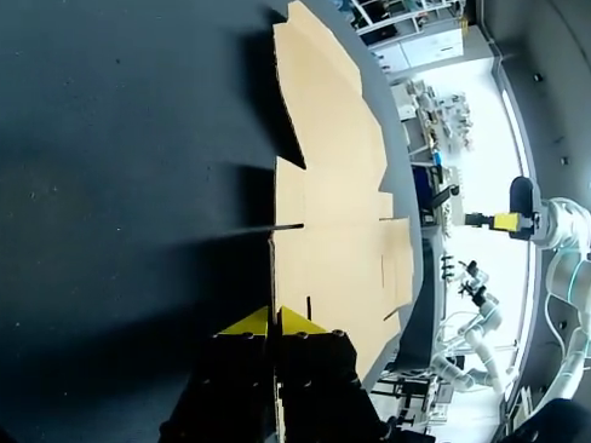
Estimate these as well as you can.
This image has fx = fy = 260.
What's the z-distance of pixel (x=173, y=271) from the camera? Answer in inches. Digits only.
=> 3.8
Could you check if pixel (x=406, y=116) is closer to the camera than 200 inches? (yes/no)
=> Yes
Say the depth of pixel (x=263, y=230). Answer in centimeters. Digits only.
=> 14.3
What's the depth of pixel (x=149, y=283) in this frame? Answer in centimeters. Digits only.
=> 8.5
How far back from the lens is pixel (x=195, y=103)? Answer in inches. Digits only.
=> 4.4
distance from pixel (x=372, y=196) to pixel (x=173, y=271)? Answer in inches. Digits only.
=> 9.3
